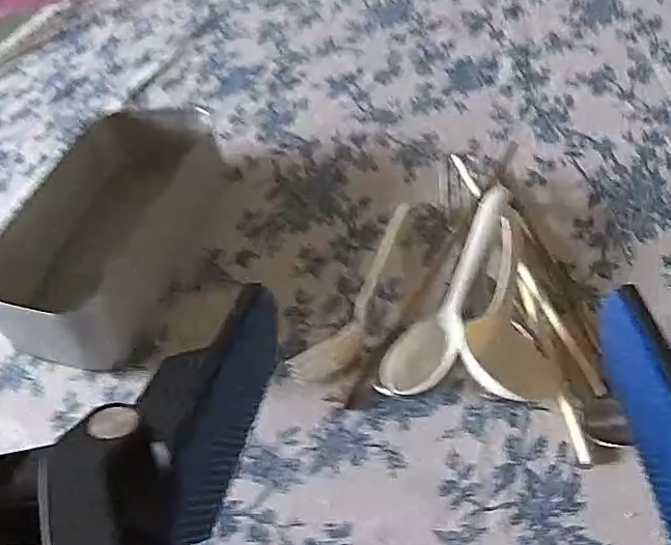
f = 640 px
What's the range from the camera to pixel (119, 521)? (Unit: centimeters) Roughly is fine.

7 cm

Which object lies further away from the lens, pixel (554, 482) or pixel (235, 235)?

Pixel (235, 235)

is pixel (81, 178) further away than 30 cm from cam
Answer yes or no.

Yes

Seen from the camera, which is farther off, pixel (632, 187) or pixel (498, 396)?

Pixel (632, 187)

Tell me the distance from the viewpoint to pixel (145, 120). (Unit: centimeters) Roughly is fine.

49 cm

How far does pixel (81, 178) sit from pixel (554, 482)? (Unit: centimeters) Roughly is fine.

40 cm

